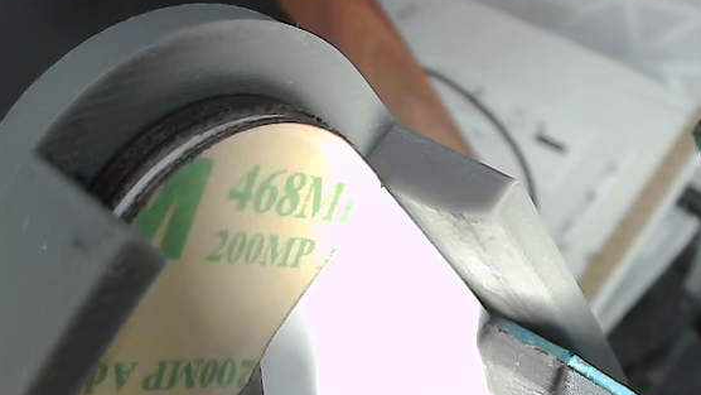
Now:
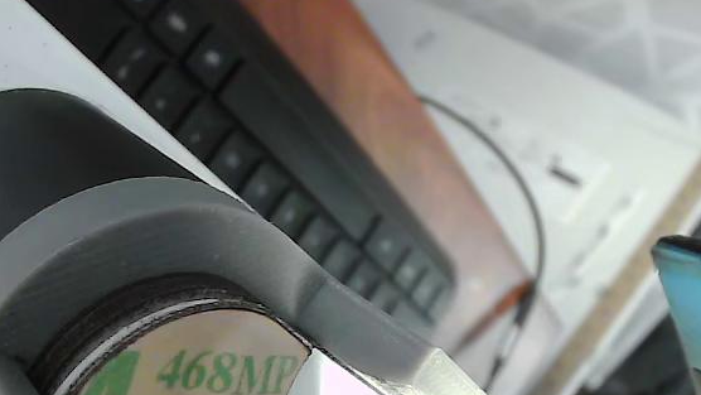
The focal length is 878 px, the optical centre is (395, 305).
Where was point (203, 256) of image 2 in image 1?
[276, 79]
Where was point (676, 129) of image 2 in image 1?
[661, 95]
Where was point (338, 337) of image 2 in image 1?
[410, 174]
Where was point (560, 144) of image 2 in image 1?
[545, 113]
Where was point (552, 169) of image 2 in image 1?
[538, 136]
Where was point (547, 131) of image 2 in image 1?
[532, 99]
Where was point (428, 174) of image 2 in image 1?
[422, 129]
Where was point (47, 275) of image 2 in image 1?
[116, 80]
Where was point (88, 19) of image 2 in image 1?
out of view
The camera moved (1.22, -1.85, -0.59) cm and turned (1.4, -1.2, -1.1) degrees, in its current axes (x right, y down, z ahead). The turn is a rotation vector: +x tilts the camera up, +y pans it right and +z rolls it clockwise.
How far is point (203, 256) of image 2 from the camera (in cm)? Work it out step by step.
Same point in image 1: (276, 79)
Lens distortion: too large to triangulate
Estimated depth ≈ 10.6 cm
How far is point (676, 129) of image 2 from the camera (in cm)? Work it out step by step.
Same point in image 1: (661, 95)
Lens distortion: too large to triangulate
Estimated depth ≈ 169.6 cm
